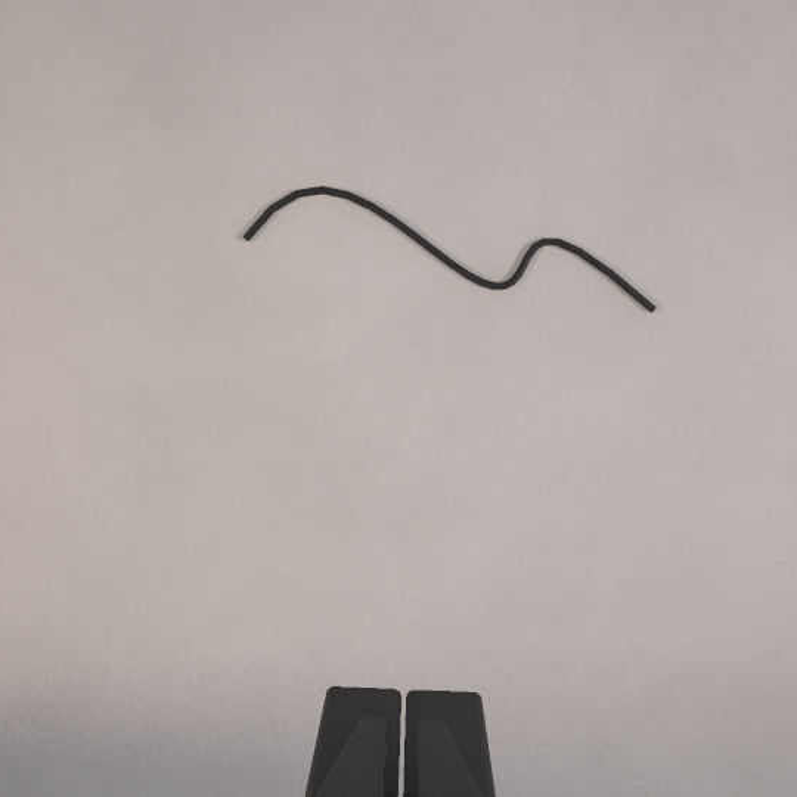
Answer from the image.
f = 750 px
| end-effector offset to point (710,164) (cm) | 11.7 to the right, 9.6 up, 21.8 forward |
| point (132,548) side-to-side offset from the fingertips (cm) | 12.1 to the left |
